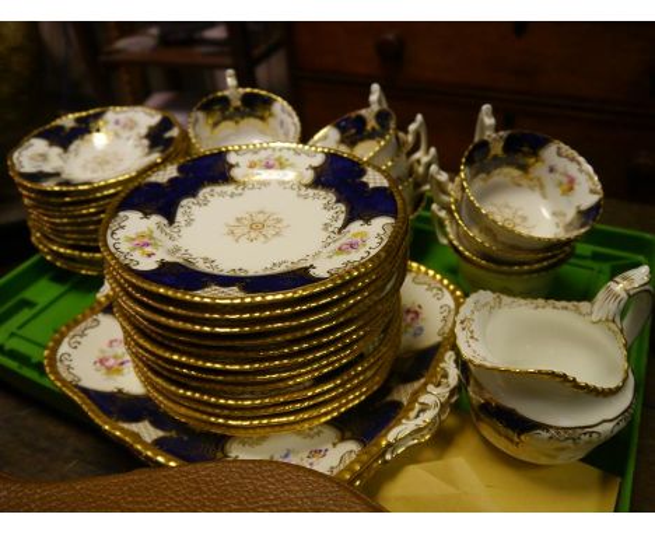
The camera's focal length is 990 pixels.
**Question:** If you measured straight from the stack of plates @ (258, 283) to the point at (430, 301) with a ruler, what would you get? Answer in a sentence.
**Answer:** The real-world distance between the stack of plates @ (258, 283) and the point at (430, 301) is approximately 18.1 cm.

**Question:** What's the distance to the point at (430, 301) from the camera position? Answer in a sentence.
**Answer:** The depth at the point at (430, 301) is 67.5 cm.

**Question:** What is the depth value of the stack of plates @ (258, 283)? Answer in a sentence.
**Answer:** Measured from the camera, the stack of plates @ (258, 283) is 53.0 cm away.

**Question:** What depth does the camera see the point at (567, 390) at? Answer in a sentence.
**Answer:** The camera sees the point at (567, 390) at a depth of 54.3 cm.

